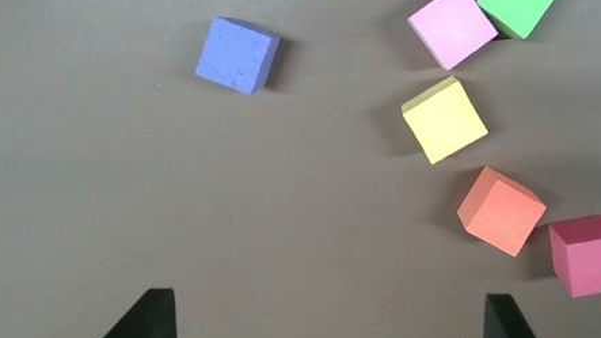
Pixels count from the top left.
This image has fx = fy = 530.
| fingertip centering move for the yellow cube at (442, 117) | 8.7 centimetres to the right, then 3.6 centimetres up. |
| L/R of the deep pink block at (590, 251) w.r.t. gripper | Right. |
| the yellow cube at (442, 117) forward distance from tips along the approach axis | 35.6 centimetres. |
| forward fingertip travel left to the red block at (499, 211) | 36.3 centimetres. |
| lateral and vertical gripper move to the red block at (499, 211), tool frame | 14.7 centimetres to the right, then 5.9 centimetres down. |
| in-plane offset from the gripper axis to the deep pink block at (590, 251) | 24.2 centimetres to the right, then 10.2 centimetres down. |
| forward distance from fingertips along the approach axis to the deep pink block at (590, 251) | 36.4 centimetres. |
